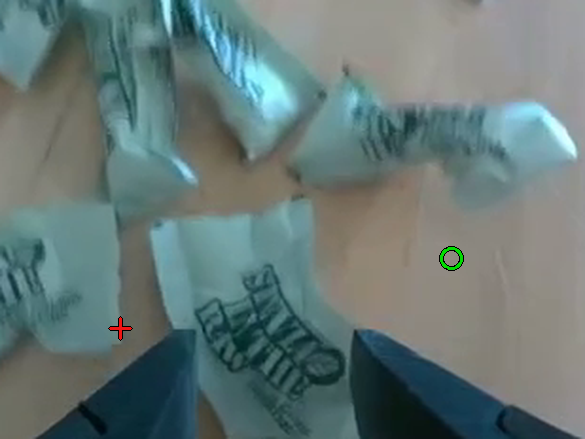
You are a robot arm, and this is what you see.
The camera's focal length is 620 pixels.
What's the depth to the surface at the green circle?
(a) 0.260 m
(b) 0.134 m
b
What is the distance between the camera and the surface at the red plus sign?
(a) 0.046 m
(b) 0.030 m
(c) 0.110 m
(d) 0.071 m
c
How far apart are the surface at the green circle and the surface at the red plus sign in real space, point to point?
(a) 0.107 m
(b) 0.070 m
b
